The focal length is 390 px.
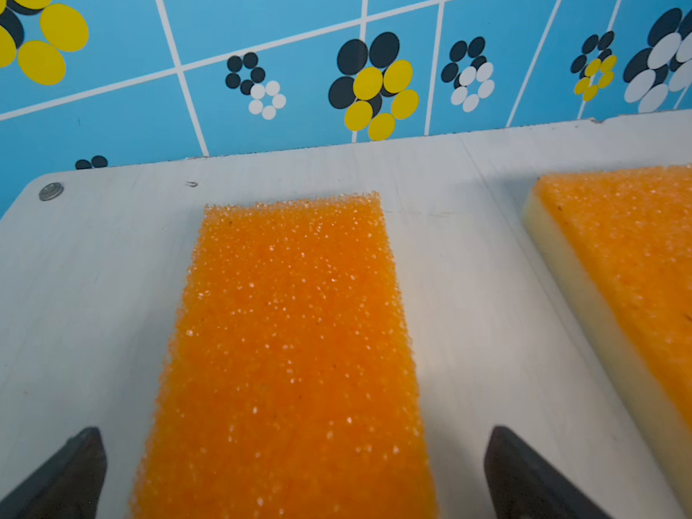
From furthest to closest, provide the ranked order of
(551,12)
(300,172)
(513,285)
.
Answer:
1. (551,12)
2. (300,172)
3. (513,285)

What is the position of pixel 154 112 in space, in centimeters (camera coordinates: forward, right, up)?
(33.2, -17.7, 12.8)

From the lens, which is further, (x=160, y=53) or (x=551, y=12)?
(x=551, y=12)

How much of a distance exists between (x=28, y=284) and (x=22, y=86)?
23.0 cm

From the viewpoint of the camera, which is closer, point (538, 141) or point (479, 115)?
point (538, 141)

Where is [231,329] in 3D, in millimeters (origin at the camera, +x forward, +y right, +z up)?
(112, -33, -19)

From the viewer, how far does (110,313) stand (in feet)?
0.465

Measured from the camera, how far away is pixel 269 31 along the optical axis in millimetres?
330

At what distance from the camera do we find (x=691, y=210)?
14.5 centimetres

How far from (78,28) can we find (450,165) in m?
0.298

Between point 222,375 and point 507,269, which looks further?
point 507,269

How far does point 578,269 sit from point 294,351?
0.313 ft

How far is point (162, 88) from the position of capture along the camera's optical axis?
322 millimetres

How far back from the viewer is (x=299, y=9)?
0.329m

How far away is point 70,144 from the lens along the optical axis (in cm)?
31.9

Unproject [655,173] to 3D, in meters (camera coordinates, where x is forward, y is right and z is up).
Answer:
(0.158, 0.111, 0.030)

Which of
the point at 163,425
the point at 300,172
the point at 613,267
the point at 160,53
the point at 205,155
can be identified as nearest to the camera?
the point at 163,425

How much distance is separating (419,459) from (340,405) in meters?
0.020

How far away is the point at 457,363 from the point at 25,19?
360 millimetres

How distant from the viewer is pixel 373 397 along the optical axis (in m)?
0.101

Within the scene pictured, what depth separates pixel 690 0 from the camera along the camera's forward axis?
0.496m

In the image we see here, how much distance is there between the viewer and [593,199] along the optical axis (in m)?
0.149

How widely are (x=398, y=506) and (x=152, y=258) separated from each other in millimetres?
128
